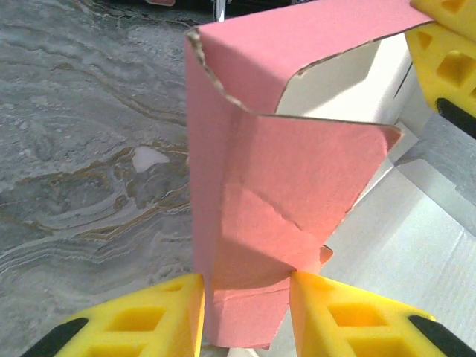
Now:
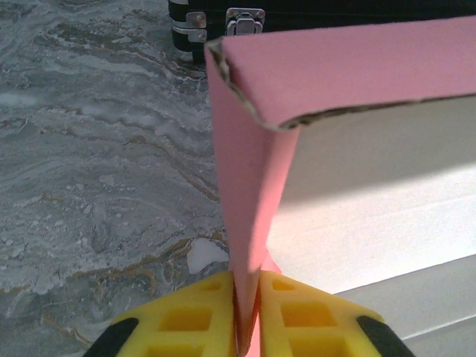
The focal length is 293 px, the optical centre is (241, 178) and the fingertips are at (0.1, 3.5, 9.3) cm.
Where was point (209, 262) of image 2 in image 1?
[152, 164]
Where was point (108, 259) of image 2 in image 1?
[56, 166]
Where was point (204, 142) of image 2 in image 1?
[133, 71]
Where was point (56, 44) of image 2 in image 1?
out of view
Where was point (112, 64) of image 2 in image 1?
out of view
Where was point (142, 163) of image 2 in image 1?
[74, 87]
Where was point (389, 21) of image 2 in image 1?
out of view
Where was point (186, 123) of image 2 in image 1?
[112, 55]
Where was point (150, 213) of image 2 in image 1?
[91, 128]
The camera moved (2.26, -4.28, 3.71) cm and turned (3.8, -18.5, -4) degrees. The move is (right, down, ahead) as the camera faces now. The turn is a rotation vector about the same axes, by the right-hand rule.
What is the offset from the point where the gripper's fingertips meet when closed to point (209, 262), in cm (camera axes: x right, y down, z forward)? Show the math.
Match in image 1: (152, 164)
Lens distortion: small
Corrected for the turn = (152, 164) rotated by (-3.8, 18.5, 4) degrees = (250, 181)
Shift in y = 181 − 262 = -81 px
Pixels from centre = 181 − 178 = 3 px
Depth = (focal length × move down − pixels from centre × move ahead) ÷ shift = (293 × (-4.28) − 3 × 3.71) ÷ (-81) = (-1254.04 − 11.13) ÷ (-81) = -1265.17 ÷ (-81) = 15.6 cm
Right of the camera = (x − centre x) × depth ÷ focal length = (209 − 241) × 15.6 ÷ 293 = -1.7 cm
Down from the camera = (y − centre y) × depth ÷ focal length = (262 − 178) × 15.6 ÷ 293 = 4.5 cm
From the fingertips = (right, down, depth) − fingertips = (-1.7, 4.5, 15.6) − (0.1, 3.5, 9.3) = (-1.8, 1.0, 6.3) cm
Between the fingers? no
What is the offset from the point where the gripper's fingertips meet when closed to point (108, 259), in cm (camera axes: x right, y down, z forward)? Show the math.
Match in image 1: (56, 166)
Lens distortion: small
Corrected for the turn = (56, 166) rotated by (-3.8, 18.5, 4) degrees = (170, 178)
Shift in y = 178 − 259 = -81 px
Pixels from centre = 178 − 178 = 0 px
Depth = (focal length × move down − pixels from centre × move ahead) ÷ shift = (293 × (-4.28) − 0 × 3.71) ÷ (-81) = (-1254.04 − 0) ÷ (-81) = -1254.04 ÷ (-81) = 15.5 cm
Right of the camera = (x − centre x) × depth ÷ focal length = (108 − 241) × 15.5 ÷ 293 = -7.0 cm
Down from the camera = (y − centre y) × depth ÷ focal length = (259 − 178) × 15.5 ÷ 293 = 4.3 cm
From the fingertips = (right, down, depth) − fingertips = (-7.0, 4.3, 15.5) − (0.1, 3.5, 9.3) = (-7.1, 0.8, 6.2) cm
Between the fingers? no
